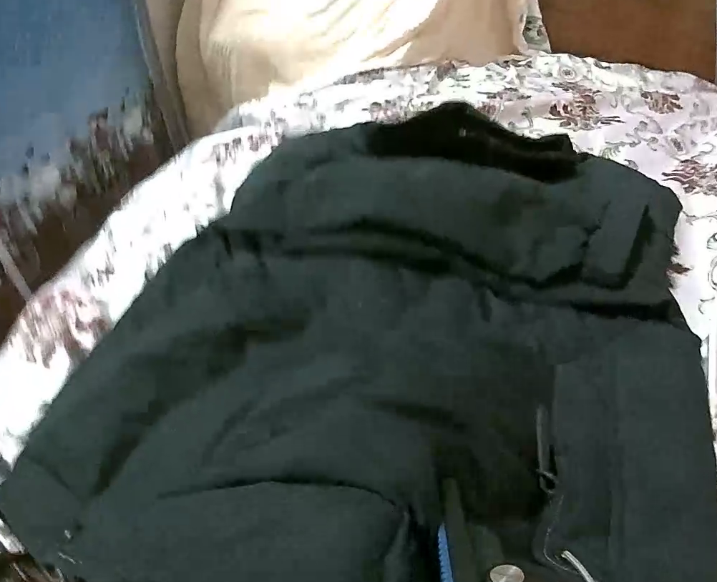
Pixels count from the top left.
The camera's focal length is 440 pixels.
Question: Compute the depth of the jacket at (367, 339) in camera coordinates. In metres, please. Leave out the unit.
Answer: 0.301

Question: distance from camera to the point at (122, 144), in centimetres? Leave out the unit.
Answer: 109.1

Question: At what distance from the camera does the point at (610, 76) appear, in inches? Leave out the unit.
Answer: 42.3

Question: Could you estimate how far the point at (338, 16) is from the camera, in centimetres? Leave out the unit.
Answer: 117.2

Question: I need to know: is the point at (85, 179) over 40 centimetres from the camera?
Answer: yes

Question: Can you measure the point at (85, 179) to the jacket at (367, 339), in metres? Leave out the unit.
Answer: 1.059

